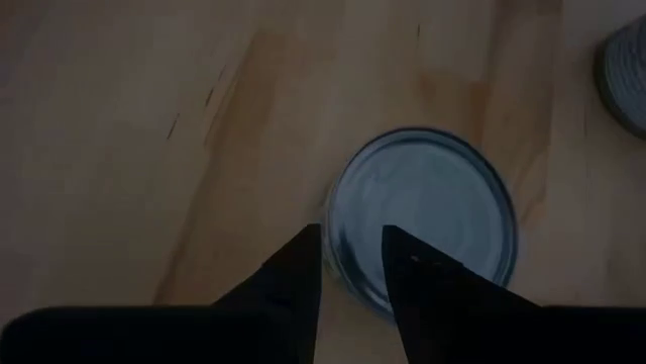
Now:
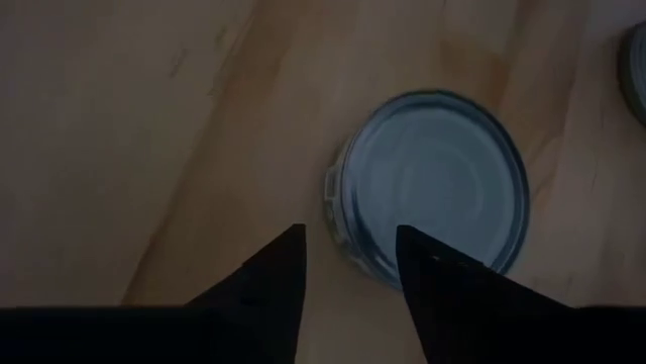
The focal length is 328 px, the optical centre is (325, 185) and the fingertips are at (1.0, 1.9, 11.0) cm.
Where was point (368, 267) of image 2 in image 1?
[360, 300]
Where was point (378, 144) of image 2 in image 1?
[364, 180]
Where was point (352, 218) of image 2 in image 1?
[342, 255]
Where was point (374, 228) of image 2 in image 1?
[363, 261]
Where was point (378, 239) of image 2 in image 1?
[366, 271]
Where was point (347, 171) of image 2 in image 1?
[335, 210]
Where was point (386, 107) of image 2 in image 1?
[369, 147]
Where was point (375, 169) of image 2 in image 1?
[363, 203]
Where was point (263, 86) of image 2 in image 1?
[252, 137]
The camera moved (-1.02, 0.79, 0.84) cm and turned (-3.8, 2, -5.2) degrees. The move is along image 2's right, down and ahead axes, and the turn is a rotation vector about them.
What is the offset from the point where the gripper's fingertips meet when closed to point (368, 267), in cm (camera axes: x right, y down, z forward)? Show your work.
Same point in image 1: (360, 300)
Lens distortion: small
Corrected for the turn = (360, 300) rotated by (3.8, -2, 5.2) degrees = (339, 278)
Shift in x = 339 - 368 = -29 px
Pixels from centre = 339 - 325 = 14 px
Depth = (focal length * move right - pixels from centre * move ahead) / shift = (328 * (-1.02) - 14 * 0.84) / (-29) = (-334.56 - 11.76) / (-29) = -346.32 / (-29) = 11.9 cm
Right of the camera = (x - centre x) * depth / focal length = (368 - 325) * 11.9 / 328 = 1.6 cm
Down from the camera = (y - centre y) * depth / focal length = (267 - 185) * 11.9 / 328 = 3.0 cm
Offset = (right, down, depth) - fingertips = (1.6, 3.0, 11.9) - (1.0, 1.9, 11.0) = (0.6, 1.1, 0.9) cm
Would the fingertips close on that exact spot? maybe
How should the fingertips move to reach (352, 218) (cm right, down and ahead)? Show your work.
Same point in image 1: (342, 255)
Lens distortion: small
Corrected for the turn = (342, 255) rotated by (3.8, -2, 5.2) degrees = (325, 233)
Shift in x = 325 - 352 = -27 px
Pixels from centre = 325 - 325 = 0 px
Depth = (focal length * move right - pixels from centre * move ahead) / shift = (328 * (-1.02) - 0 * 0.84) / (-27) = (-334.56 - 0) / (-27) = -334.56 / (-27) = 12.4 cm
Right of the camera = (x - centre x) * depth / focal length = (352 - 325) * 12.4 / 328 = 1.0 cm
Down from the camera = (y - centre y) * depth / focal length = (218 - 185) * 12.4 / 328 = 1.2 cm
Offset = (right, down, depth) - fingertips = (1.0, 1.2, 12.4) - (1.0, 1.9, 11.0) = (0.0, -0.7, 1.4) cm
Would the fingertips close on that exact spot? no
